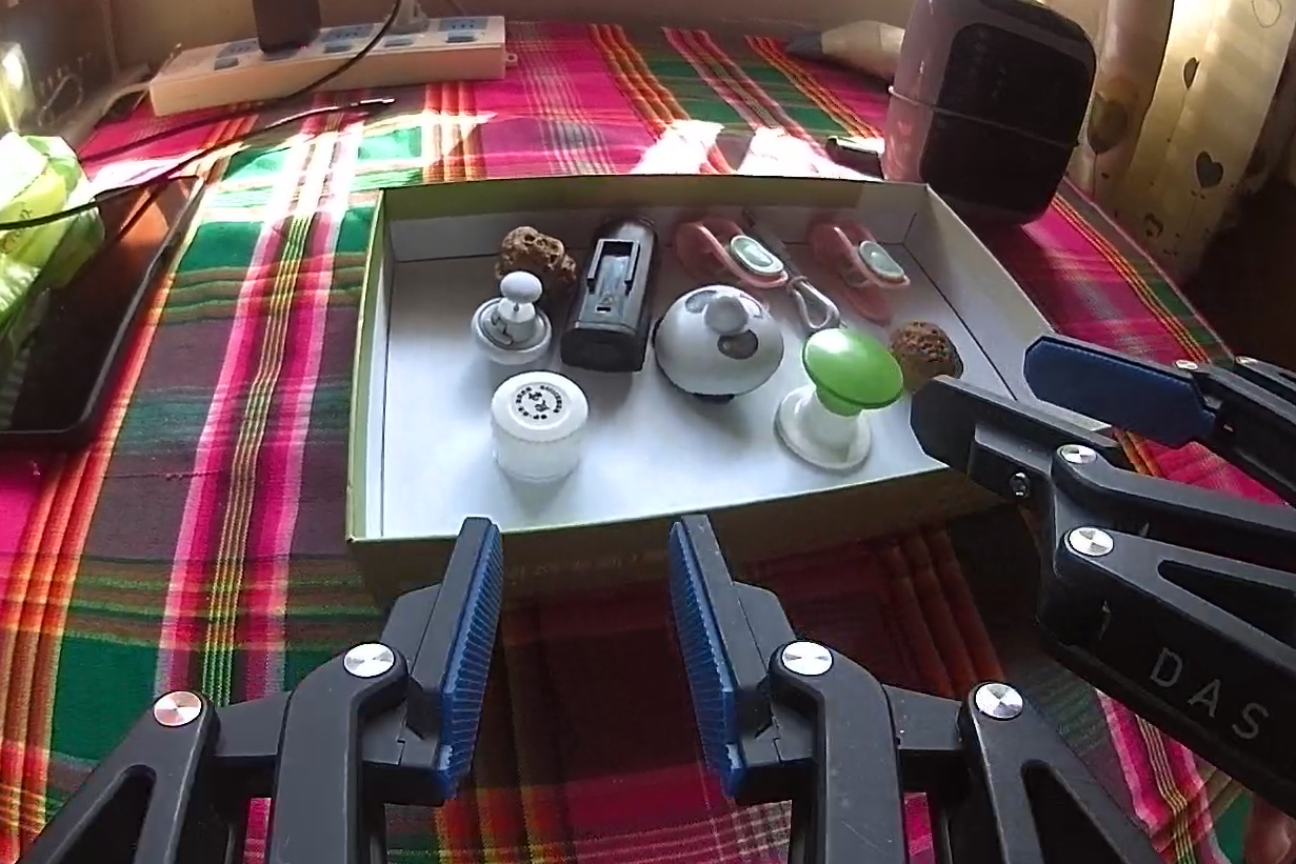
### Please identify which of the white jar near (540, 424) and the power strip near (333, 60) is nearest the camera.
Going with the white jar.

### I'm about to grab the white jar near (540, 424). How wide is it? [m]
The white jar near (540, 424): about 0.025m.

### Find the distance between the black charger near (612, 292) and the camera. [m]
Its depth is about 0.213m.

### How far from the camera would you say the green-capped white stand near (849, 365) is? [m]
0.180m from the camera.

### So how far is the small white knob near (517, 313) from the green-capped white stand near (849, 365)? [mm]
approx 103mm

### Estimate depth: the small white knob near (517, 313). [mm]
203mm or so.

